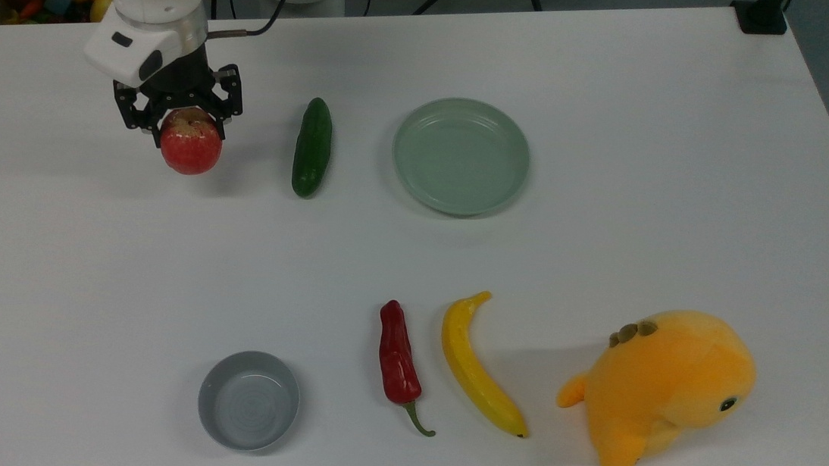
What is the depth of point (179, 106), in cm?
79.2
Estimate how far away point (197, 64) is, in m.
0.722
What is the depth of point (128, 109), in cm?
77.5
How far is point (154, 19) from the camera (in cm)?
64.4
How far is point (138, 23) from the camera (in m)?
0.645
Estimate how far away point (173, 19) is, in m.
0.646
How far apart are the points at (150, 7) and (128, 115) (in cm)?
18.2
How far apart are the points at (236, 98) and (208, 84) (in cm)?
4.2
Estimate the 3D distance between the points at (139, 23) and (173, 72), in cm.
7.3
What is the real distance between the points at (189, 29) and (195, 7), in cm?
2.3
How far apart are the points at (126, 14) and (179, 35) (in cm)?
5.2
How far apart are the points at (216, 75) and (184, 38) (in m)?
0.105
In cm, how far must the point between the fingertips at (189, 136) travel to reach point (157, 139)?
4.3
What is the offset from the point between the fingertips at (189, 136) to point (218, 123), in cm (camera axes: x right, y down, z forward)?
4.1, -1.1, -2.4
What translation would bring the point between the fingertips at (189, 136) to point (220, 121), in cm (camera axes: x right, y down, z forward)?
4.4, -1.3, -2.7
